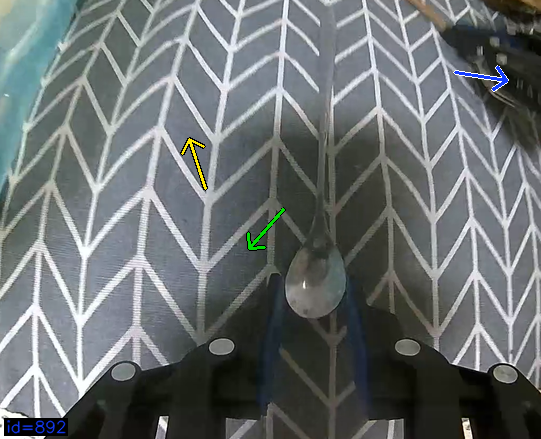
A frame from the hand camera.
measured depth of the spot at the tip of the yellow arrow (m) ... 0.15
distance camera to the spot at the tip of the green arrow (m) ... 0.14
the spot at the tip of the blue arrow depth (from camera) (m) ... 0.13
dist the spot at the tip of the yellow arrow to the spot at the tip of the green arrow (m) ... 0.06
